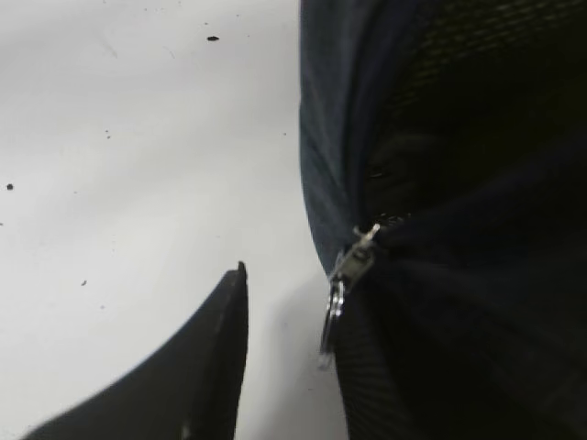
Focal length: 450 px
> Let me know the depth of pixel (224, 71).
24.7 cm.
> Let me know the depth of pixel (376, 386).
8.0 cm.
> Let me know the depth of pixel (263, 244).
18.3 cm.
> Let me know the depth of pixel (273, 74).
24.3 cm.
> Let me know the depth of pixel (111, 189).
20.3 cm.
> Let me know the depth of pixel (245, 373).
15.9 cm.
